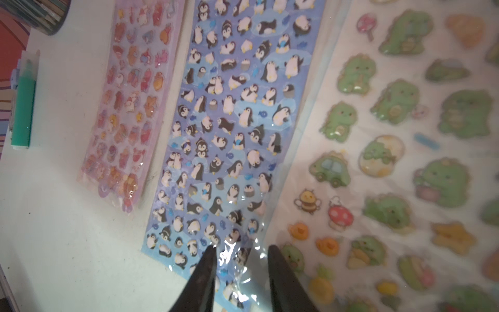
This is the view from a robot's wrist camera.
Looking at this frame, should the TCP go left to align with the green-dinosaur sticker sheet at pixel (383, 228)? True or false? False.
